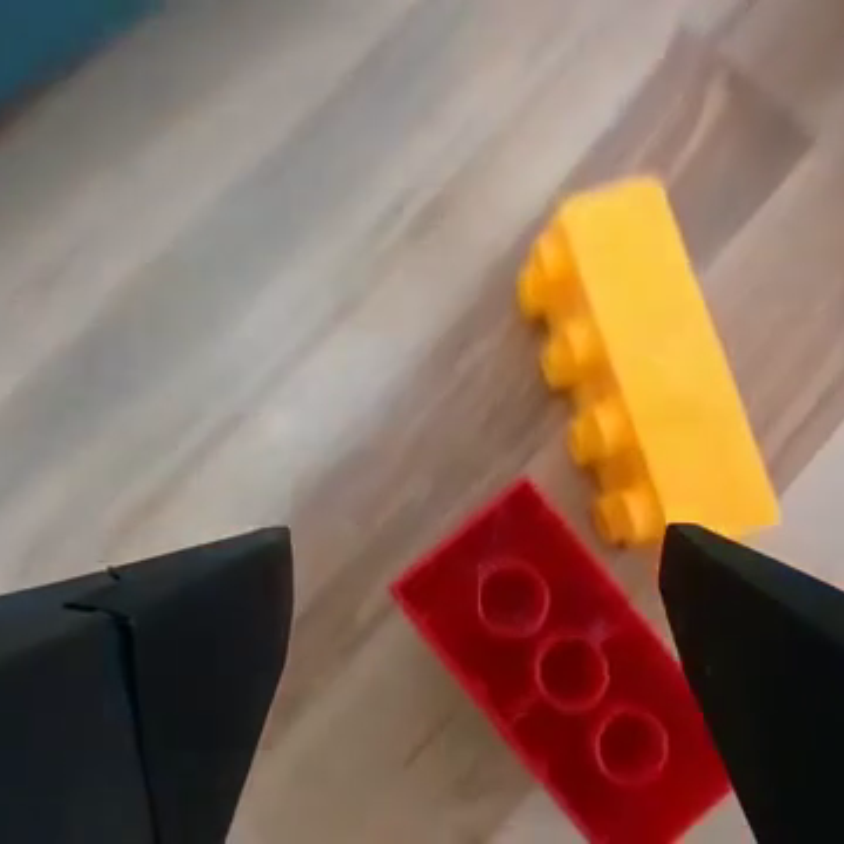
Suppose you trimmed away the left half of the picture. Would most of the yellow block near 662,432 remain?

Yes

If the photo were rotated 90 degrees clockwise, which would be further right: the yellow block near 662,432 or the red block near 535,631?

The yellow block

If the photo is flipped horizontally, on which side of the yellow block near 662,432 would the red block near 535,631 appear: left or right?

Right

